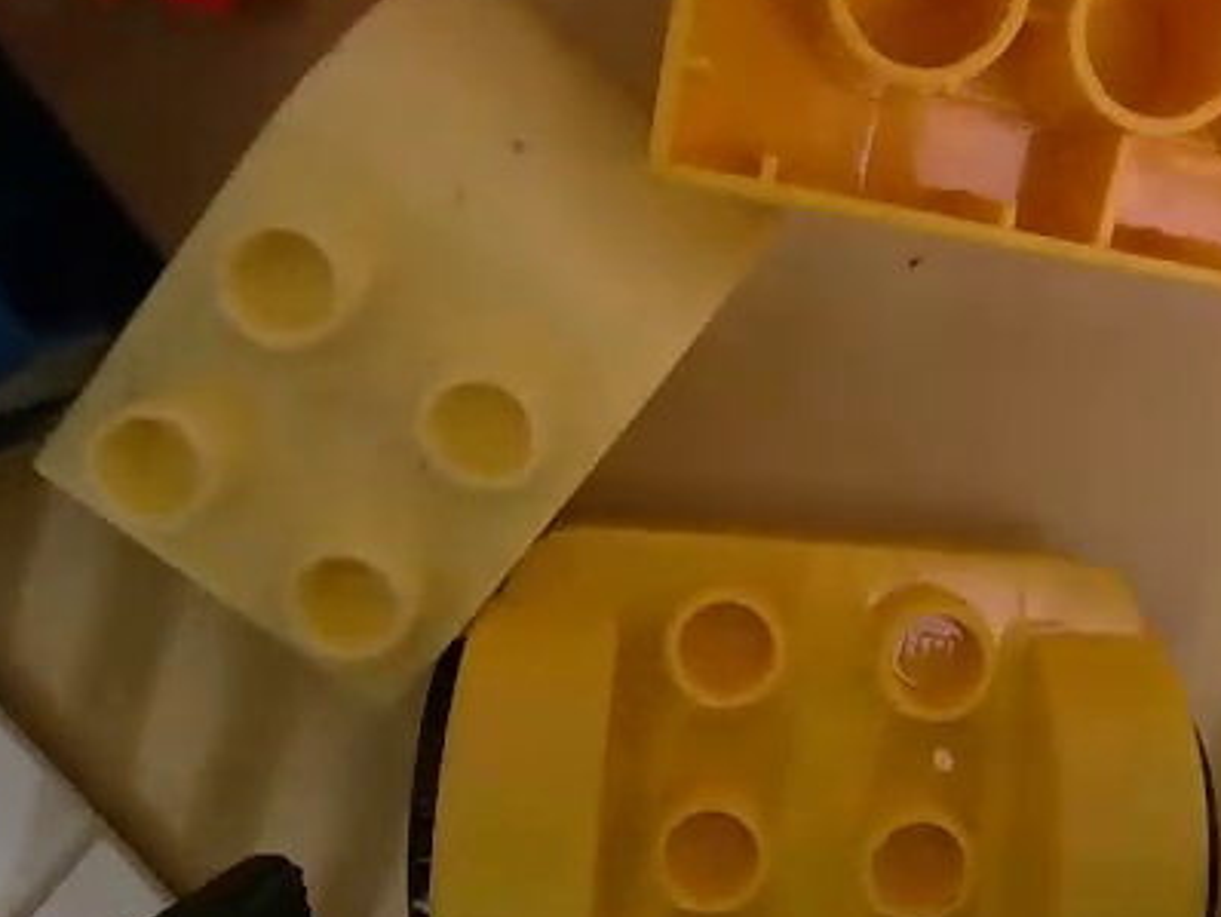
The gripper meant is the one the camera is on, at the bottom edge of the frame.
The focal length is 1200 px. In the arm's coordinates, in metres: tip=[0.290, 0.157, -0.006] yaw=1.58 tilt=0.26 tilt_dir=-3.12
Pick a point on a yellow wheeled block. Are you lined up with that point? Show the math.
Yellow wheeled block: at (808, 780)
Spot straight below the gripper: (777, 915)
Offset right in the image: about 0.003 m
Offset up in the image: about 0.012 m
Image right, in the arm's axes = (cos(yaw), sin(yaw)) = (cos(1.58), sin(1.58)) = (-0.009, 1.000)
Image up, in the arm's axes = (-sin(yaw), cos(yaw)) = (-1.000, -0.009)
Move = offset right * image right + offset up * image up = 0.003 * (-0.009, 1.000) + 0.012 * (-1.000, -0.009) = (-0.012, 0.003) m
Goal = tip + move = (0.290, 0.157) + (-0.012, 0.003) = (0.278, 0.160) m
Distance to move = sqrt((-0.012)^2 + 0.003^2) = 0.012 m
Lined up (within 0.02 m)? 0.012 < 0.02, so yes
